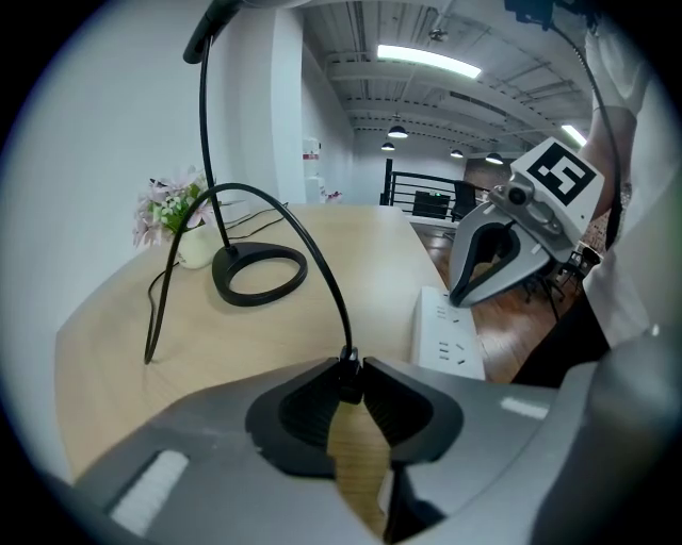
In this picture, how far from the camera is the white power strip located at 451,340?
12cm
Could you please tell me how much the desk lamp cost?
I'm sorry, but the lamp's price can't be told from this photo.
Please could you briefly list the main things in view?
Table, lamp, flowers, vase, cable, power strip, grippers, person, ceiling lights.
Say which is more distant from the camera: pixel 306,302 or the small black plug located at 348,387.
Pixel 306,302
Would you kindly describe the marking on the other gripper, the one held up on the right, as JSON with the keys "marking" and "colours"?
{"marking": "square, blocky fiducial-style marker", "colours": ["black", "white"]}
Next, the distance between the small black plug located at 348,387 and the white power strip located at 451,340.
9cm
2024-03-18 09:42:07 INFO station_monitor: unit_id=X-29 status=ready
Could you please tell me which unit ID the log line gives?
The unit ID given in the log line is X-29.
